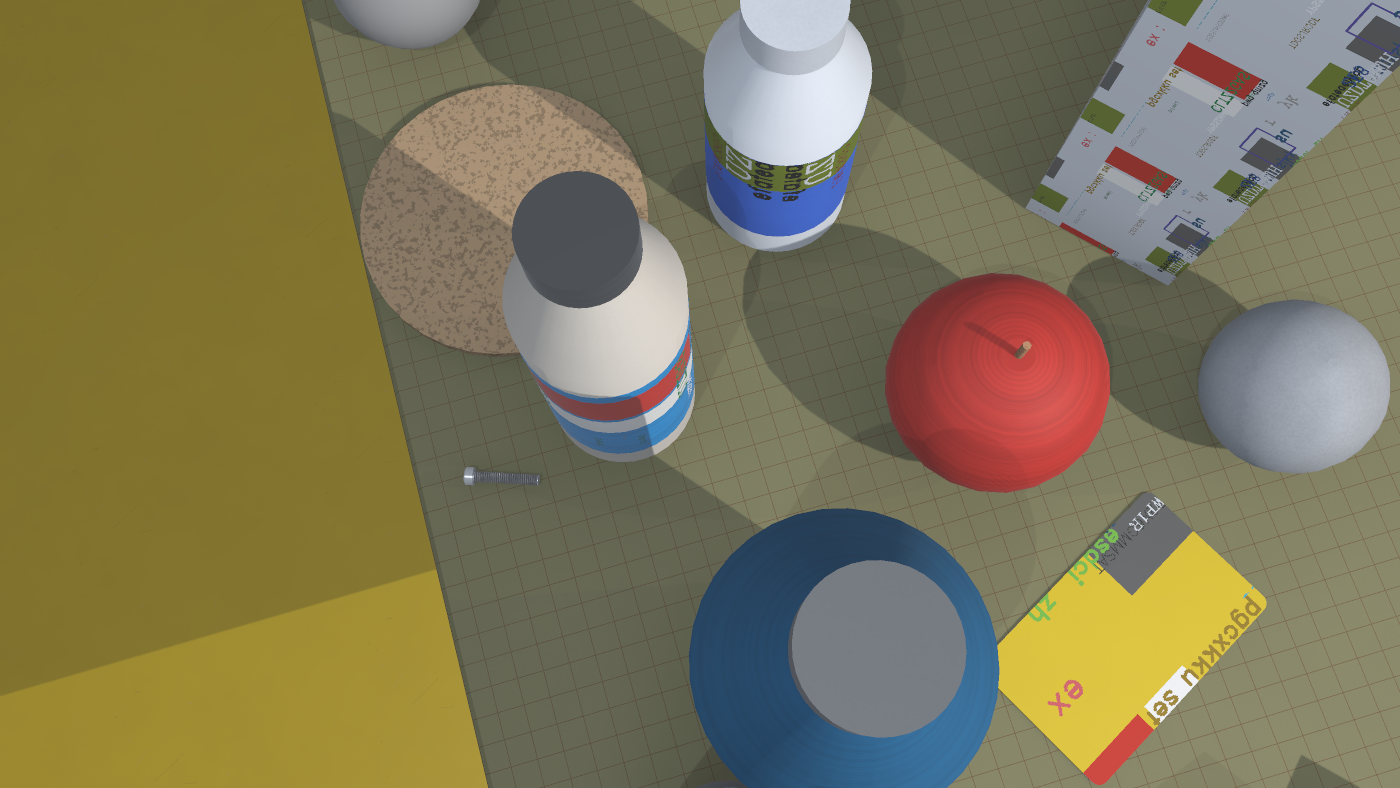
Which is closer: the point at (167, 511), the ball near (1294, 386)? Answer in a sentence.
The ball near (1294, 386) is closer.
Can you tell how far the point at (491, 230) is from the camera? Use centimeters. Roughly is fine. Tell me briefly.
Approximately 45 centimetres.
Depth estimate for the bottle near (783, 119), please. Use centimeters. Roughly is fine. Answer in a sentence.
Its depth is about 36 centimetres.
please estimate depth for the point at (419, 506)
Use centimeters. Roughly is fine. Tell me briefly.
Roughly 110 centimetres.
Of the two, the point at (762, 753) and the card near (1124, 637), which one is farther back? Answer in a sentence.
The card near (1124, 637) is the more distant one.
In this picture, how far from the camera is the point at (1303, 371)? Use centimeters. Roughly is fine. Tell me briefly.
Around 38 centimetres.
If I'm looking through this camera, how far away is the point at (972, 337)? Use centimeters. Roughly is fine. Tell me briefly.
About 38 centimetres from the camera.
